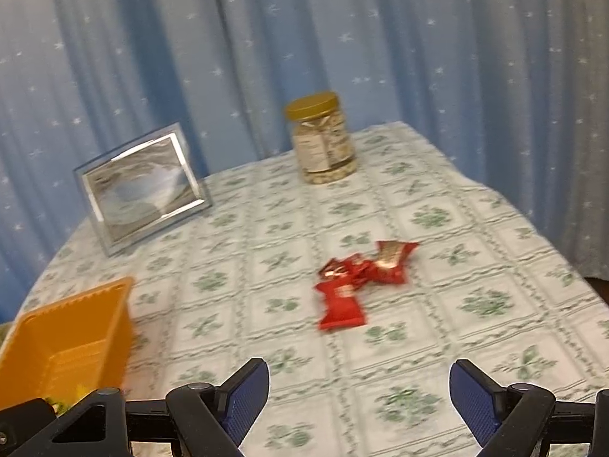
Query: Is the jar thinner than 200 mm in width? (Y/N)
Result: Y
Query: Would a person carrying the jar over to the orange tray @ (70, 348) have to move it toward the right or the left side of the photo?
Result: left
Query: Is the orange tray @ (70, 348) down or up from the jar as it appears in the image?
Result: down
